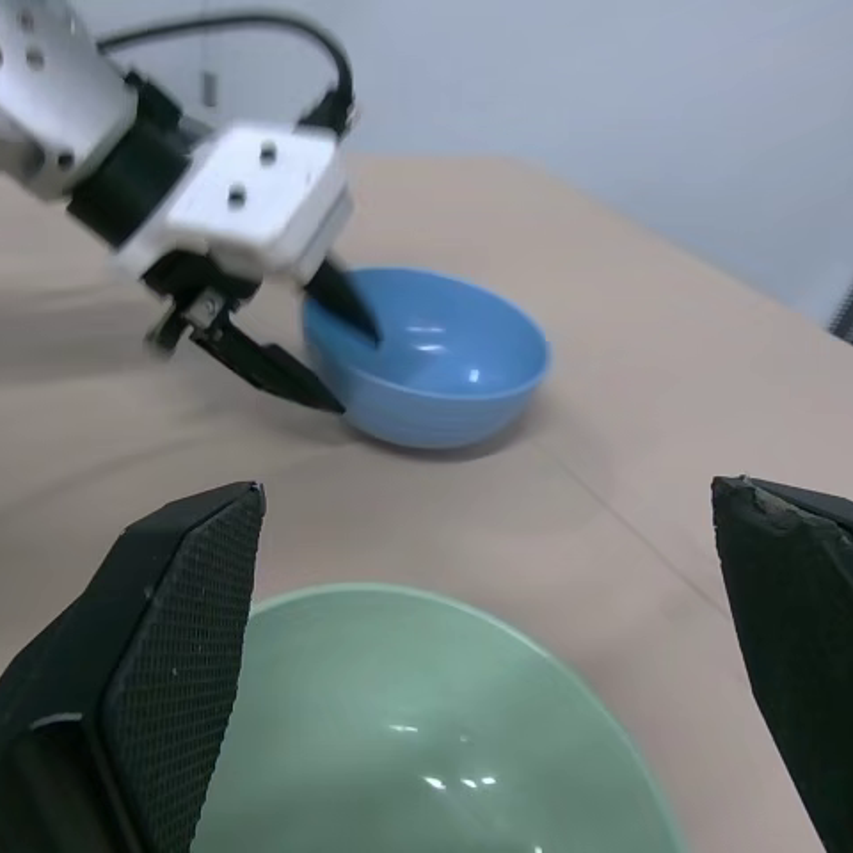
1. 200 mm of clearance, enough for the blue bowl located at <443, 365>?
yep
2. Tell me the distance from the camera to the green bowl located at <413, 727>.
224 mm
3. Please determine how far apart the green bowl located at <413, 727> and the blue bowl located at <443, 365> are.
221 mm
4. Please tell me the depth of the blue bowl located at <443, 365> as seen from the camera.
401 mm
